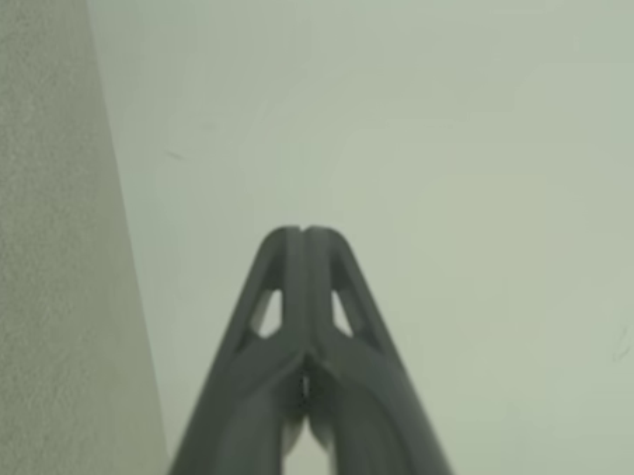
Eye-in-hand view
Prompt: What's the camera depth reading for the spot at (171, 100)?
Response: Looking through the camera, the spot at (171, 100) is about 53.7 centimetres away.

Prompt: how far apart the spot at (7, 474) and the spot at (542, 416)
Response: The Euclidean distance from the spot at (7, 474) to the spot at (542, 416) measures 55.5 centimetres.

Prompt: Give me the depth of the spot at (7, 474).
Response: The estimated depth of the spot at (7, 474) from the camera is 27.4 centimetres.

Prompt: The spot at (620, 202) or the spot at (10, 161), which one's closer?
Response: Weighing the spot at (10, 161) against the spot at (620, 202) for camera distance, the nearer is the spot at (10, 161).

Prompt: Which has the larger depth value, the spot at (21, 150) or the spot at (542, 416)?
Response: Given the spot at (21, 150) and the spot at (542, 416), the farther one from the lens is the spot at (542, 416).

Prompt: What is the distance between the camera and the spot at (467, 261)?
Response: The range from the camera to the spot at (467, 261) is 60.8 centimetres.

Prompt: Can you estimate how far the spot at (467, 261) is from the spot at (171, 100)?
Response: The spot at (467, 261) lies at a distance from the spot at (171, 100) of about 29.2 centimetres.

